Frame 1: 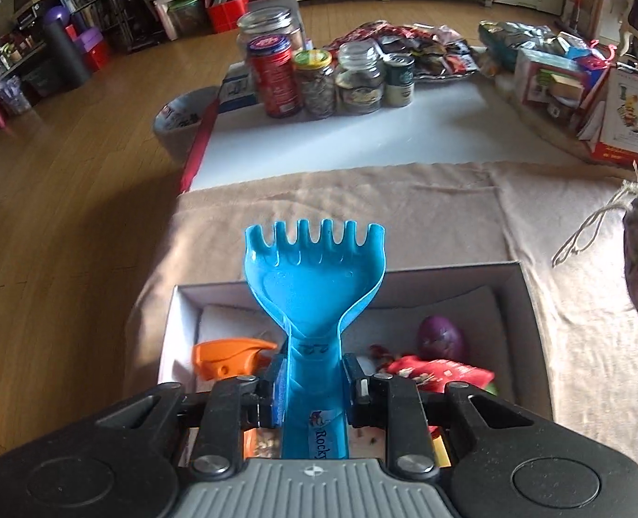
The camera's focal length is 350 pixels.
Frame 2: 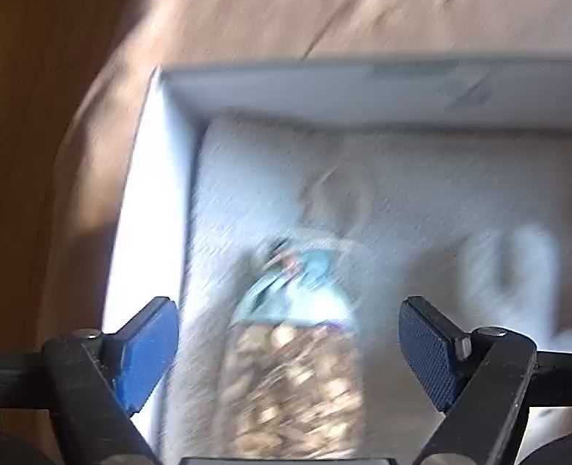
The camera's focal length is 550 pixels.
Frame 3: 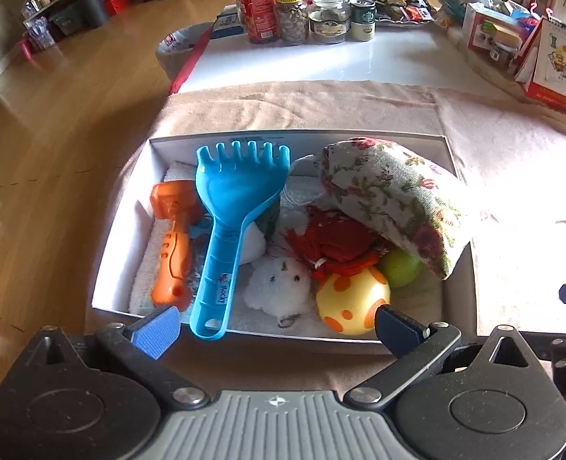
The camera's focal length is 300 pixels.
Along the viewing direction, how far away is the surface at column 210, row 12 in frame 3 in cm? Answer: 139
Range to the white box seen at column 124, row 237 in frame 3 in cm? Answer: 28
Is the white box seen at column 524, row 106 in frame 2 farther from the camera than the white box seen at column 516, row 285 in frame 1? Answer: Nope.
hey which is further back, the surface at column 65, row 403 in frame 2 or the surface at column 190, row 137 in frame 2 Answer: surface at column 190, row 137 in frame 2
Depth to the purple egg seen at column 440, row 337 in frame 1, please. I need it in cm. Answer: 28
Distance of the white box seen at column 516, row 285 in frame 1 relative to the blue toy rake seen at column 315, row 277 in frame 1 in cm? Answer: 19
